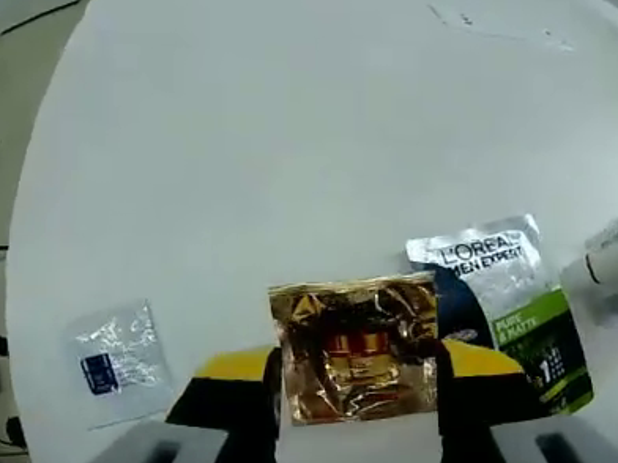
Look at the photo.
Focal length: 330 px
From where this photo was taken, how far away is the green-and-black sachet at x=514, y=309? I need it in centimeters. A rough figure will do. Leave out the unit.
18
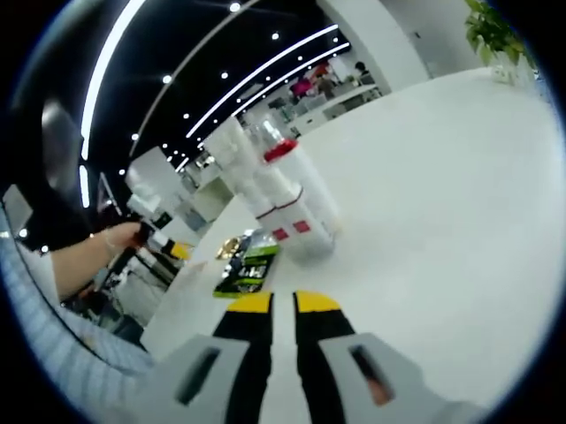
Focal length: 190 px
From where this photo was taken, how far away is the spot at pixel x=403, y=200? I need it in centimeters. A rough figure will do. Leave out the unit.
20
